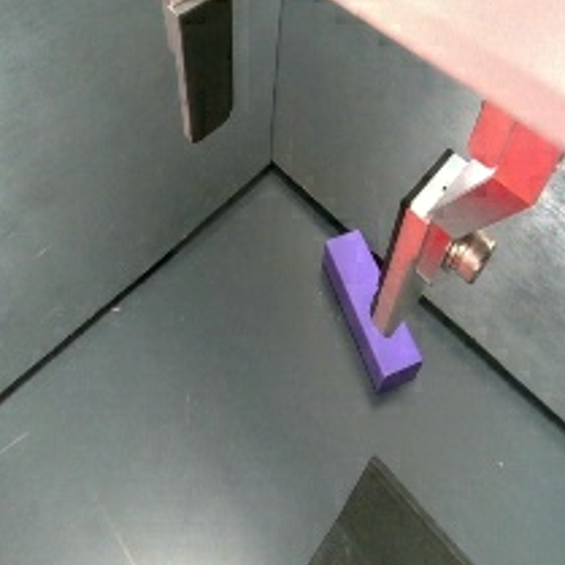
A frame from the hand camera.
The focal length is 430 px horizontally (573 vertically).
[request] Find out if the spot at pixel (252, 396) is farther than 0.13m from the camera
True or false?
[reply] true
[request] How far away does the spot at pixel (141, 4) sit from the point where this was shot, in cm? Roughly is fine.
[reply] I'd estimate 33cm.
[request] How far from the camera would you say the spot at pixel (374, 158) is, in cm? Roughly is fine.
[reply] About 36cm.
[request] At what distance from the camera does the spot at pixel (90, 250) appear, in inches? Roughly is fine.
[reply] Maybe 13in.
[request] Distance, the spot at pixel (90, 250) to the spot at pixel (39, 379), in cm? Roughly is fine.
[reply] roughly 8cm
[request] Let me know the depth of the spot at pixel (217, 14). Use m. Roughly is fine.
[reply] About 0.16m from the camera.
